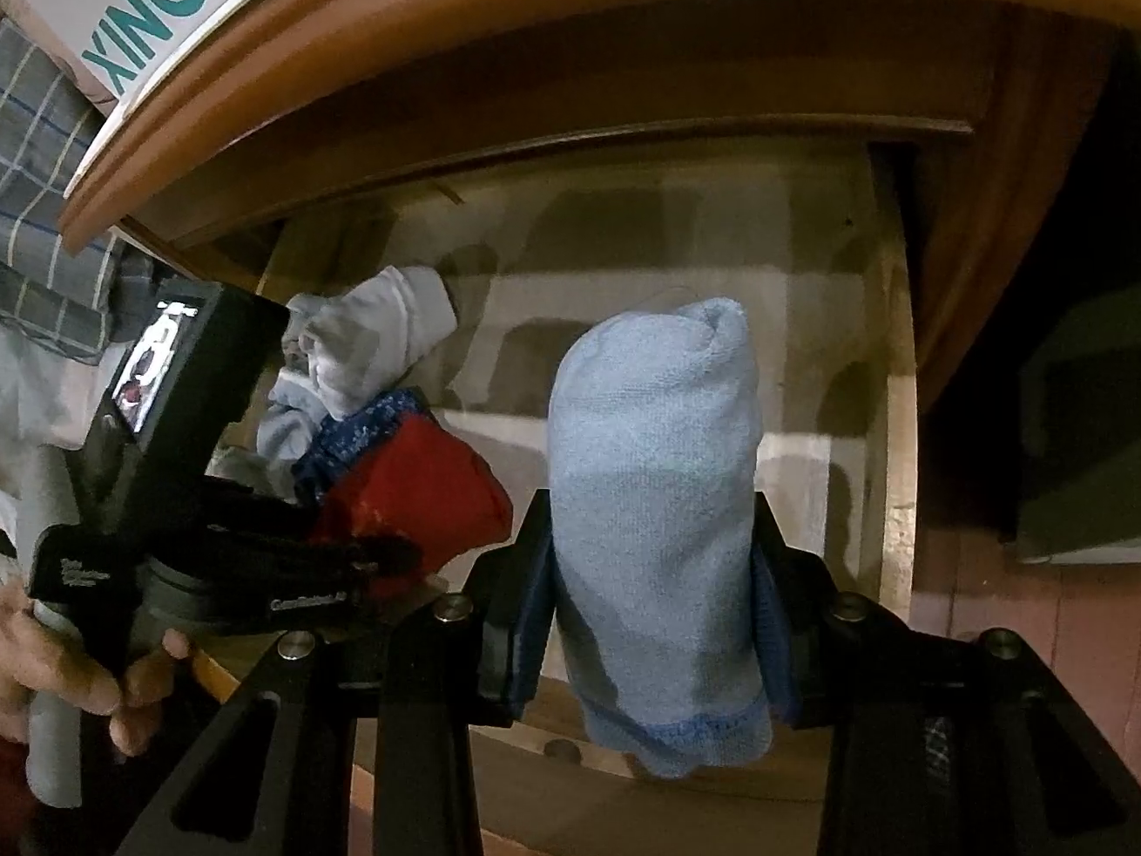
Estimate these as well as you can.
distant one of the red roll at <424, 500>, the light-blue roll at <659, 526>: red roll
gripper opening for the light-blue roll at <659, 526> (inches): 1.4
